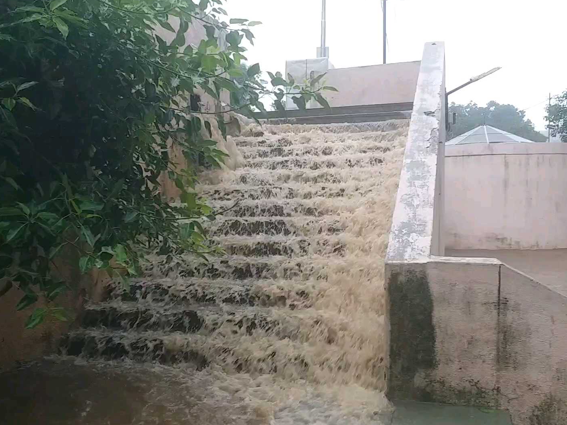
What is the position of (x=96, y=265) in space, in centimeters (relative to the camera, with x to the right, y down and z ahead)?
(-88, 25, 245)

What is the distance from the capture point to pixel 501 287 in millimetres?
3222

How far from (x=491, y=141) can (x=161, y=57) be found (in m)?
11.8

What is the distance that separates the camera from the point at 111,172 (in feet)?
11.0

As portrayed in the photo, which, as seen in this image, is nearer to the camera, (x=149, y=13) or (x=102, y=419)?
(x=149, y=13)

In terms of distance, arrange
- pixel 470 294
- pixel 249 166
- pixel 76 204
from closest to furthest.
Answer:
pixel 76 204 → pixel 470 294 → pixel 249 166

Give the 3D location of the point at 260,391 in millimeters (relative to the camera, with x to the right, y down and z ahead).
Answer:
(-162, 1266, 3737)

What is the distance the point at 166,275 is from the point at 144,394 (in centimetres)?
153

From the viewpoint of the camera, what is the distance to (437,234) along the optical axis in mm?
5632

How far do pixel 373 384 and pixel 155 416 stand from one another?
1.49m

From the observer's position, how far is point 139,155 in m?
3.50

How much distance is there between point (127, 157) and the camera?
3.10 m

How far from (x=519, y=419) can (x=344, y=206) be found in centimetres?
284

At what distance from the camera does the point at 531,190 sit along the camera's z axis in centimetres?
1054

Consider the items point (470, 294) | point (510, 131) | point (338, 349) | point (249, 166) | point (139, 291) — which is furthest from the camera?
point (510, 131)

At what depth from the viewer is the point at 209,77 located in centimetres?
313

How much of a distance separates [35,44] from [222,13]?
1.22 m

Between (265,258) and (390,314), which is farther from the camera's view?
(265,258)

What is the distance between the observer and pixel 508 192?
10.6 m

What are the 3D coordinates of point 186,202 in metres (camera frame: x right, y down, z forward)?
(-0.61, -0.06, 3.27)

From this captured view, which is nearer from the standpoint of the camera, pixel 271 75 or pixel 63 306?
pixel 271 75

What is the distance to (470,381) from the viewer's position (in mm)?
3312

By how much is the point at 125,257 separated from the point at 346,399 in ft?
6.29
